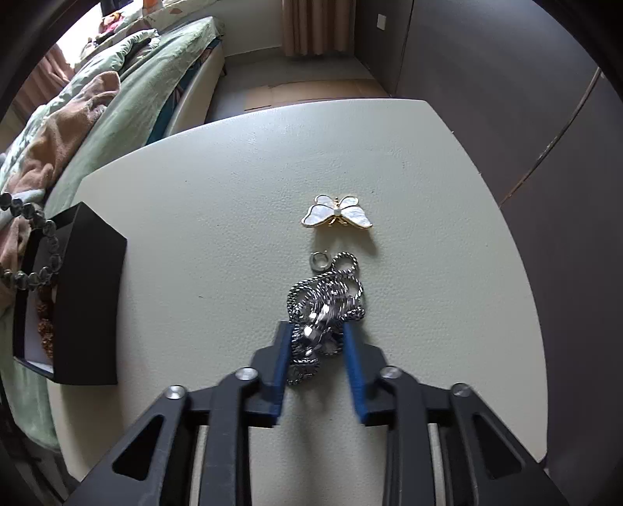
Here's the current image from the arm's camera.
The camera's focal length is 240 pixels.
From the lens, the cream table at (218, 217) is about 0.156m away.
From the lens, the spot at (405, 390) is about 0.067m away.
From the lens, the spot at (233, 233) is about 0.151m away.
